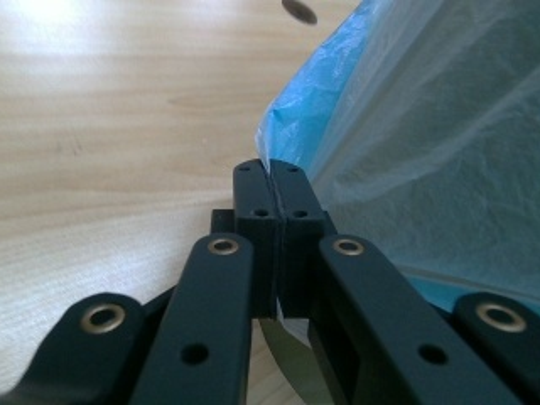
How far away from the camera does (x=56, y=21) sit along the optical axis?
9.48 inches

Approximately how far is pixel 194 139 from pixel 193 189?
4.2 centimetres

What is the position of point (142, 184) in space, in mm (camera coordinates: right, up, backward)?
(-74, 10, -206)

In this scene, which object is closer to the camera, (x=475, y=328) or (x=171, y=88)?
(x=475, y=328)

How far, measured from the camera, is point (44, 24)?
234 mm

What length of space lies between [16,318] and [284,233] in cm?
13.0

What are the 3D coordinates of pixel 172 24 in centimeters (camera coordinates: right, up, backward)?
(-8.2, 15.0, -30.1)

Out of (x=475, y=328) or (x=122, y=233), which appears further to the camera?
(x=122, y=233)

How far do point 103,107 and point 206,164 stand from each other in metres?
0.07

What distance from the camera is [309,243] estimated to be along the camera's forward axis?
8.8 centimetres

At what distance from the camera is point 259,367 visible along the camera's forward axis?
0.603 feet

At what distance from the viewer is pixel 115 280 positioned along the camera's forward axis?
171 mm

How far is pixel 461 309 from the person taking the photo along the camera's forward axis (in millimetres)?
63

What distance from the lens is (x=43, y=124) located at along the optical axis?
196 mm

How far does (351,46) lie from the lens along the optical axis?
15.3 cm

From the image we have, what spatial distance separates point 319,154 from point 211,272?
107 mm

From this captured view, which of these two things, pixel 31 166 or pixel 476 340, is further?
pixel 31 166

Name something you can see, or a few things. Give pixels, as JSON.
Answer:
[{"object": "bag", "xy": [476, 144]}]
